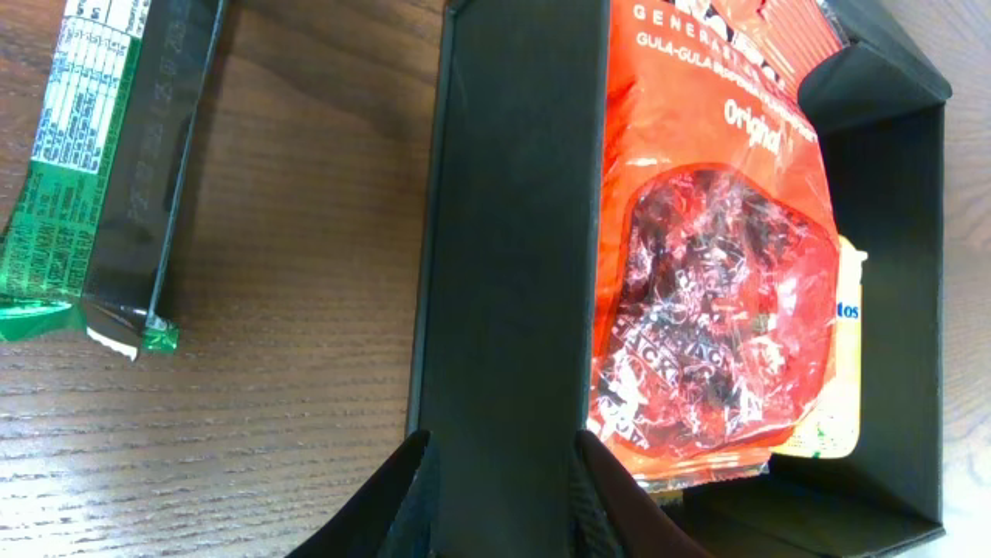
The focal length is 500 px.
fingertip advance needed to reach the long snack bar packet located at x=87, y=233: 1.2 inches.
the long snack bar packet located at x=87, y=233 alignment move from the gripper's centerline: 3.5 inches to the left; 1.3 inches up.
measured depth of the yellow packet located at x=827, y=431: 7.7 inches.
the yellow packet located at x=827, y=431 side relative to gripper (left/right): Right.
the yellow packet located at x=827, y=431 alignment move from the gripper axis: 5.1 inches to the right; 2.6 inches down.
